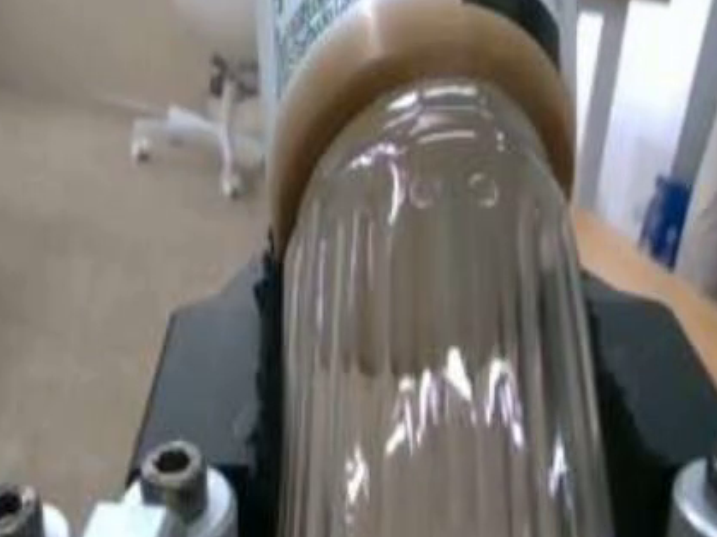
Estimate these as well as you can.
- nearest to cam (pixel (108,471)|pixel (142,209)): Pixel (108,471).
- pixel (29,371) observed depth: 146 centimetres.
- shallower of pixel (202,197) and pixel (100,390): Pixel (100,390).
